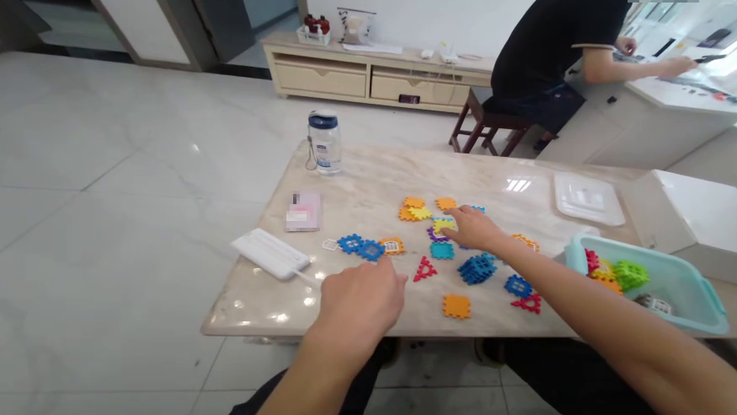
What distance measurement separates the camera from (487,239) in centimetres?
43.2

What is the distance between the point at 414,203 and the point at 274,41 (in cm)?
163.1

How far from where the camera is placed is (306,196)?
2.249 ft

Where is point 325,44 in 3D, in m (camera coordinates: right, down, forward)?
(-0.243, -1.256, 1.568)

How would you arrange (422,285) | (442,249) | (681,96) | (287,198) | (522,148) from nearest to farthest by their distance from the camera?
1. (422,285)
2. (442,249)
3. (287,198)
4. (681,96)
5. (522,148)

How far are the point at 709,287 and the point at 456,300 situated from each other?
462mm

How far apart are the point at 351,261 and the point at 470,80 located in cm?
188.4

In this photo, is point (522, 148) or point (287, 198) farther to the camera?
point (522, 148)

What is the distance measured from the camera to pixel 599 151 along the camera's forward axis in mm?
940

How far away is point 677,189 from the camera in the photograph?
599mm

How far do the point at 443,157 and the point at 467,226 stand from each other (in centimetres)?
47.0

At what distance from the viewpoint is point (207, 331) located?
0.475 meters

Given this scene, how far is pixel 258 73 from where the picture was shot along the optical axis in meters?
2.455

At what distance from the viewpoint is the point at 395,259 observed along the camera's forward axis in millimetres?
572

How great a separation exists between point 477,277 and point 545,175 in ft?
1.874

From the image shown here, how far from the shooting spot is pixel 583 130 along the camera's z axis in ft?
3.355

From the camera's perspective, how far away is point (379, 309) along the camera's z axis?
25.6 cm

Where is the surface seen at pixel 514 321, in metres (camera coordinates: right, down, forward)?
(0.278, 0.286, 0.481)

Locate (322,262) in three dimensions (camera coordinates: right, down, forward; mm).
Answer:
(-89, 146, 558)

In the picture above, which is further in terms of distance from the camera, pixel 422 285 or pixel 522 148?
pixel 522 148

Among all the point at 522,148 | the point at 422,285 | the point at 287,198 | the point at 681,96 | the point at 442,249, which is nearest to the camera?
the point at 422,285

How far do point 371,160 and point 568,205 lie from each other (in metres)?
0.613

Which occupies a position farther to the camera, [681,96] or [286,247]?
[681,96]
